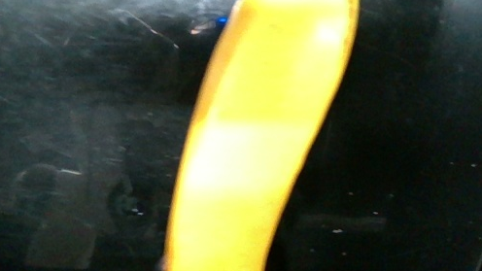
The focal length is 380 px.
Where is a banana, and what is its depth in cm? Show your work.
Pixel: (265, 132)
Edges: (190, 126), (304, 160)
Apparent size = √((304 − 190)² + (160 − 126)²) = 119 px
Actual size ≈ 3.3 cm
Depth = focal length × actual size ÷ apparent size = 380 × 3.3 ÷ 119 = 10.5 cm
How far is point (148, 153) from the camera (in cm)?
13.9
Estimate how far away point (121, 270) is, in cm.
15.6
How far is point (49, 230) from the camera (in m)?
0.149
